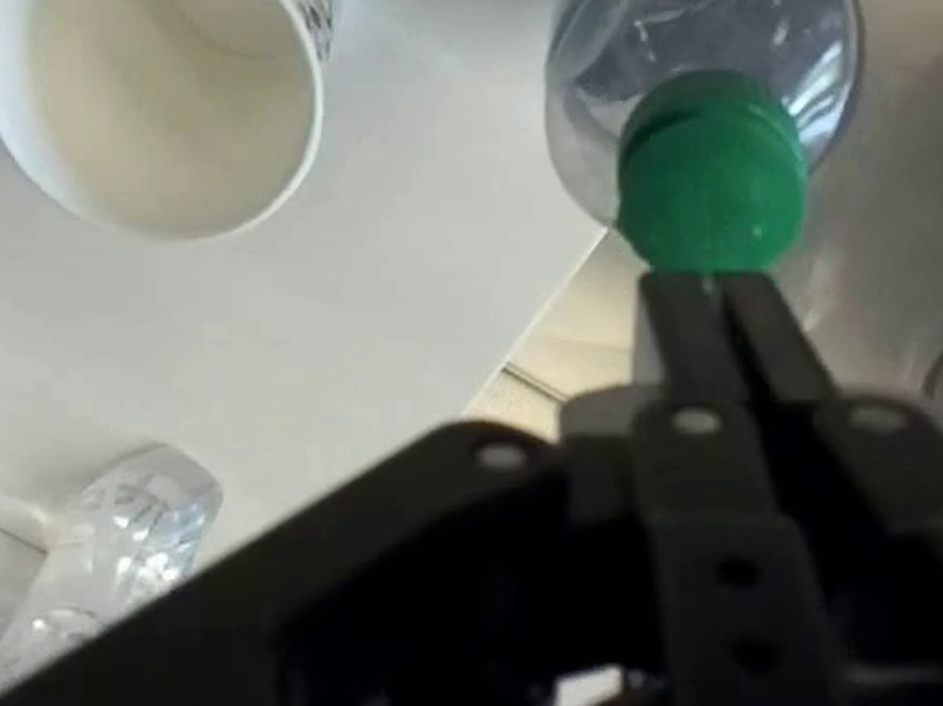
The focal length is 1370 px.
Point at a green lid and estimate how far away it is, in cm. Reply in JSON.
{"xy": [710, 176], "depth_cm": 21.8}
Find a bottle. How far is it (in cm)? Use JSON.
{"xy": [137, 518], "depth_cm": 52.6}
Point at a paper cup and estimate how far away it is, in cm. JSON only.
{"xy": [154, 42], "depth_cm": 42.4}
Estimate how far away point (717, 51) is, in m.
0.242
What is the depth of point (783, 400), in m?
0.139
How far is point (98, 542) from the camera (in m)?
0.521
